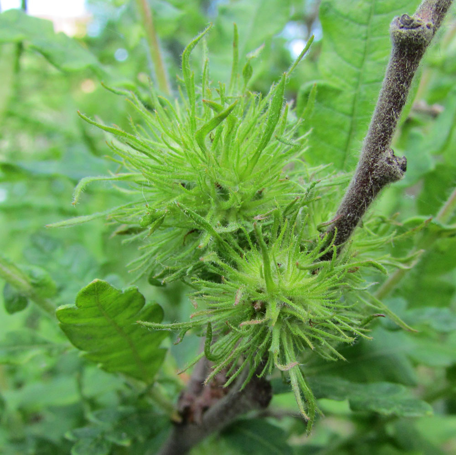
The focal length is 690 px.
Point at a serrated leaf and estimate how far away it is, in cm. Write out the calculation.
Location: (114, 329)
Edges: (76, 299), (160, 364)
Apparent size = sqrt((160 - 76)^2 + (364 - 299)^2) = 106 px
Real size ≈ 1.3 cm
Depth = focal length * real size / apparent size = 690 * 1.3 / 106 = 8.5 cm
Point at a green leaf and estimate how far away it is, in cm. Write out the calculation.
Location: (371, 396)
Edges: (310, 384), (432, 409)
Apparent size = sqrt((432 - 310)^2 + (409 - 384)^2) = 125 px
Real size ≈ 1.6 cm
Depth = focal length * real size / apparent size = 690 * 1.6 / 125 = 8.8 cm
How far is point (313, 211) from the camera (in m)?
0.080
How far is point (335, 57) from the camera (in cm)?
9.6
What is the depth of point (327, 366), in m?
0.102
